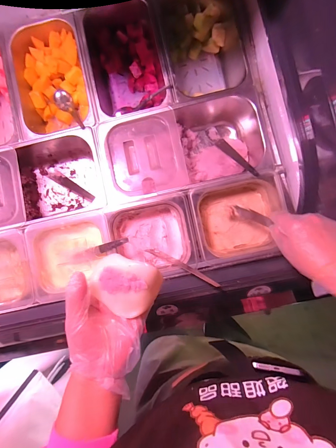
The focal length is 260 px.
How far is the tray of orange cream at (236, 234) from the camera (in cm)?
53.5
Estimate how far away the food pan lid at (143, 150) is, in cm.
53.1
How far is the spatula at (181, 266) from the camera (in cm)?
50.4
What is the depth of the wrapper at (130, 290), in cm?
34.4
